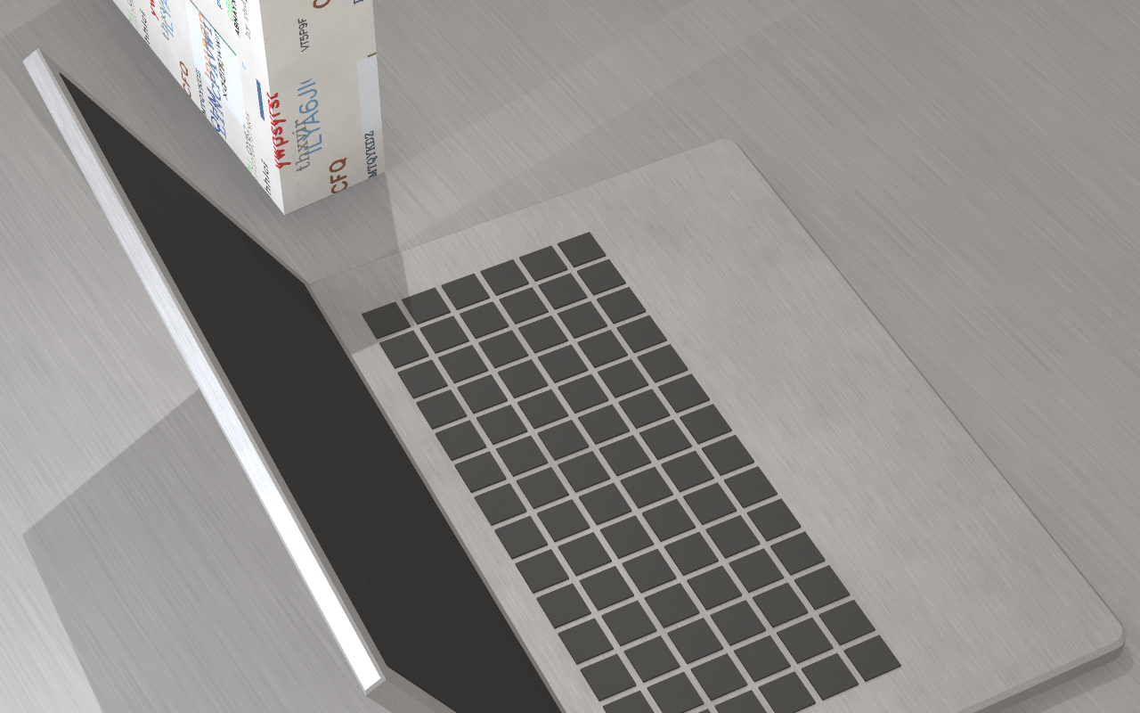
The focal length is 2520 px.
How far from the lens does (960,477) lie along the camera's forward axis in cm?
103.2

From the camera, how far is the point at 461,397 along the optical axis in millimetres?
1061

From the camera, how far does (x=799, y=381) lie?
1068 mm

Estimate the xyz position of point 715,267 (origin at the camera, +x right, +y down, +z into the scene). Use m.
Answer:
(0.064, -0.039, 1.112)

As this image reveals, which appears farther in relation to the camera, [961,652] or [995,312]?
[995,312]

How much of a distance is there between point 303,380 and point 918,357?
28.9 centimetres

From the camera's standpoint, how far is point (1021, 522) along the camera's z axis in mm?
1017

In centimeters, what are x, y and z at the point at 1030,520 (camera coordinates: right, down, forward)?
(18.6, 6.6, 101.7)

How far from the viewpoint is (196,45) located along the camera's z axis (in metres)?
1.160

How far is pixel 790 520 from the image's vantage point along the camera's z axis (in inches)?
40.01

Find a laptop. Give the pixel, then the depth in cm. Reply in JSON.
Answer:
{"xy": [606, 454], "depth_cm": 103.9}

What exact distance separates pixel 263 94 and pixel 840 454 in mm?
298

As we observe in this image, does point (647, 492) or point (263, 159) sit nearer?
point (647, 492)

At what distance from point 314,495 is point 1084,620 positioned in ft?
1.067

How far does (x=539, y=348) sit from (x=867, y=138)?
212 mm

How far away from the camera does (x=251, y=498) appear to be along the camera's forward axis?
104.0 cm

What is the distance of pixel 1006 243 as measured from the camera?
113.9cm

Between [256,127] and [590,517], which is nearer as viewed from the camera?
[590,517]
